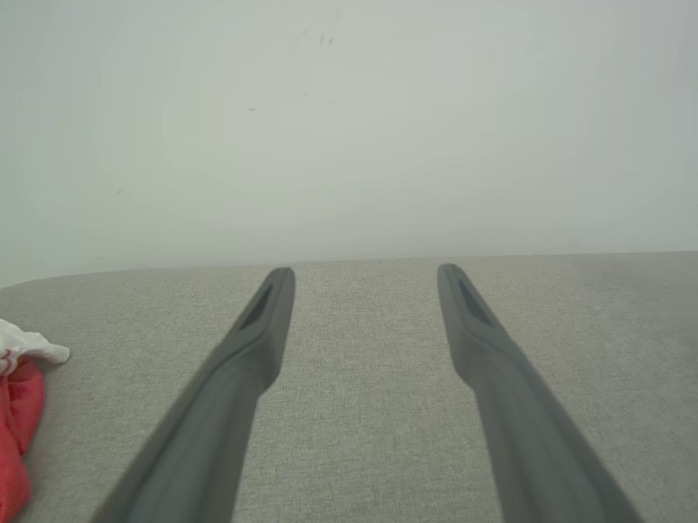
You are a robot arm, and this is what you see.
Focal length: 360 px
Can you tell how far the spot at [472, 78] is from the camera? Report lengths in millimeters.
505

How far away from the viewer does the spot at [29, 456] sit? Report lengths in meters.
0.228

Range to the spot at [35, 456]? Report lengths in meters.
0.229

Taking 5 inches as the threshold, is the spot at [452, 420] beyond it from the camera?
Yep.

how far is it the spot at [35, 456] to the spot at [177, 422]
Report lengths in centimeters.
24.8

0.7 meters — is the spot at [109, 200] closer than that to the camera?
Yep.

